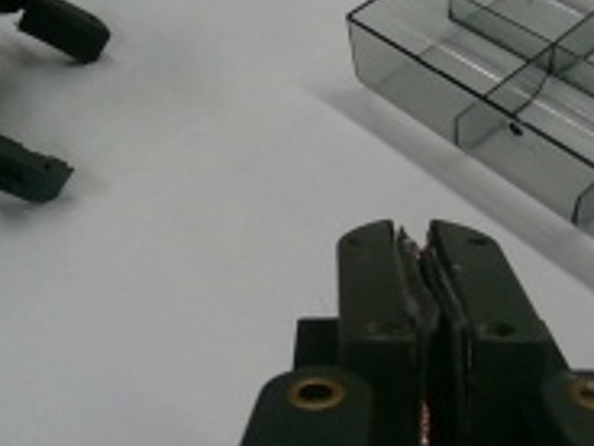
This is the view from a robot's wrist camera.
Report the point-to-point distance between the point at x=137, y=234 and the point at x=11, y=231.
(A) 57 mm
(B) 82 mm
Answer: (A) 57 mm
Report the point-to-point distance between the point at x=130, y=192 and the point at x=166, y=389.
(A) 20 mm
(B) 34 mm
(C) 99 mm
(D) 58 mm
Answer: (C) 99 mm
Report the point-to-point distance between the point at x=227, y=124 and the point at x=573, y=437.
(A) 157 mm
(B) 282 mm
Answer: (B) 282 mm
